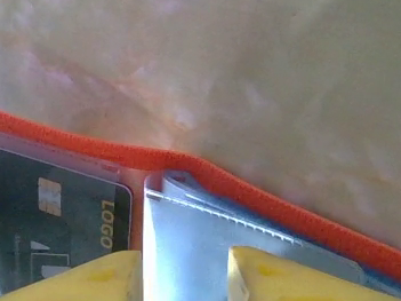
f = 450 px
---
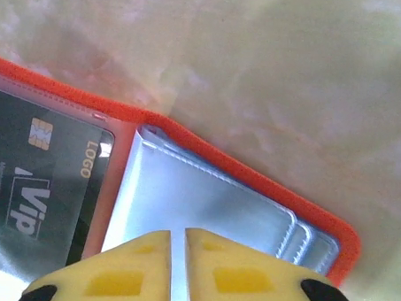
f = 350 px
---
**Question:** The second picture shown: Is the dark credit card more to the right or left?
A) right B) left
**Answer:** B)

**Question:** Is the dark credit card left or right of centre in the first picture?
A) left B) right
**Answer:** A)

